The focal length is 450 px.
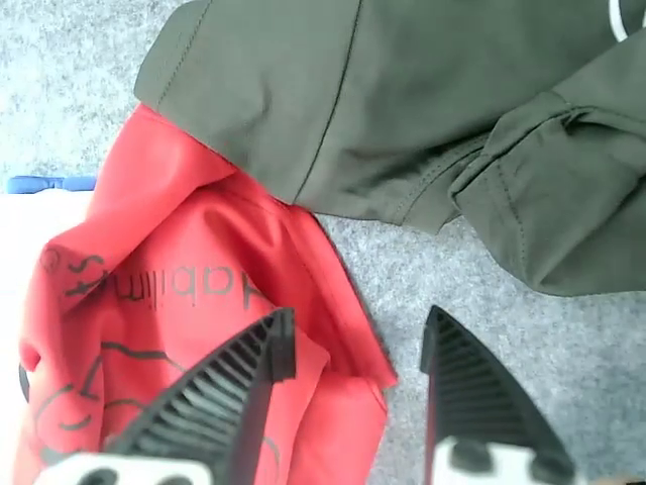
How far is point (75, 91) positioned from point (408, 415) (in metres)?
0.240

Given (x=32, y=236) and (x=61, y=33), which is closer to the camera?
(x=61, y=33)

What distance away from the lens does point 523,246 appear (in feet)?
0.593

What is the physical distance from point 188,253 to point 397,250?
0.322 feet

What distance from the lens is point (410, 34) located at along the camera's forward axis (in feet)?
0.616

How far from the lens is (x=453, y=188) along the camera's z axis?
0.672 ft

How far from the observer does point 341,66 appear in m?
0.195

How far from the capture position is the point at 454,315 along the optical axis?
0.734 feet

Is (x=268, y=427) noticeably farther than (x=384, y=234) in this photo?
No

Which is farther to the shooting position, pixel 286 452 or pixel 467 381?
pixel 286 452

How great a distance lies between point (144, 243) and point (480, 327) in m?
0.162

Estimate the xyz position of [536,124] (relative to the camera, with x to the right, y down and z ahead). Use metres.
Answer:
(0.088, -0.049, 0.188)

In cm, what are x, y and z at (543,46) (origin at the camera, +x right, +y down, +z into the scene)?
(9.3, -8.2, 19.1)

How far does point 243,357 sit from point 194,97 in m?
0.144

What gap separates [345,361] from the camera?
0.231 m

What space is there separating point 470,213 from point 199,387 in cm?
14.2

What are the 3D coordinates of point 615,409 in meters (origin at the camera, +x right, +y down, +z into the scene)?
(0.141, 0.080, 0.219)

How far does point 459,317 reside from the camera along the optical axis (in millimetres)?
223

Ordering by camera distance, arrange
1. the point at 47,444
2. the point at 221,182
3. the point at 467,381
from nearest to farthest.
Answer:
1. the point at 467,381
2. the point at 47,444
3. the point at 221,182

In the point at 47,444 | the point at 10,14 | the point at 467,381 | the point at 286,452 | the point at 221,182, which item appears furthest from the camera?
the point at 10,14

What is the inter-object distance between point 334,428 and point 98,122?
19.1cm

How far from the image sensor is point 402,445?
24.0 cm

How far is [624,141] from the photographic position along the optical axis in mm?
178
